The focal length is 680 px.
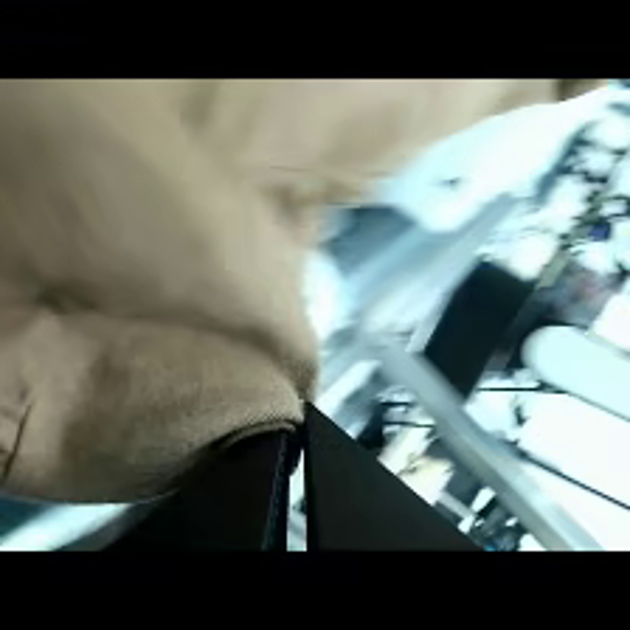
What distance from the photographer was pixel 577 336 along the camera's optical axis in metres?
0.62

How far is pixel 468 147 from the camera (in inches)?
20.28

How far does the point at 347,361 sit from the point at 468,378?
19.8 centimetres

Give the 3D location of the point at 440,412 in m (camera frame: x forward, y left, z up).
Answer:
(0.465, -0.101, -0.059)

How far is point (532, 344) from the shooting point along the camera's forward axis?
2.030 feet

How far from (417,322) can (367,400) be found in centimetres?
9.9

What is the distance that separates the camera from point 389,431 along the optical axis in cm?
69.8

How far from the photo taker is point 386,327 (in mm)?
518

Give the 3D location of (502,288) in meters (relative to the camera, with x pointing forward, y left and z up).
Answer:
(0.622, -0.192, 0.035)

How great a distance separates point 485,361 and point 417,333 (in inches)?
2.66

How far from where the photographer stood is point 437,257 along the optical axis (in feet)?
1.94

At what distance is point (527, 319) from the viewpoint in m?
0.61

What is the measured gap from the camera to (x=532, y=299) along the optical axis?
2.017ft

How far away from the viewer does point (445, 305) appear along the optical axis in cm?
62.4

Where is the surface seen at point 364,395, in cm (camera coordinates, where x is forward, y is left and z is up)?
(62.5, -6.5, -6.4)

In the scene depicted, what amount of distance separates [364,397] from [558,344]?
0.18m

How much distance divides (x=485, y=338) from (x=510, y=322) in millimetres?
27

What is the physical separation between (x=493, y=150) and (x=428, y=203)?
4.78 inches
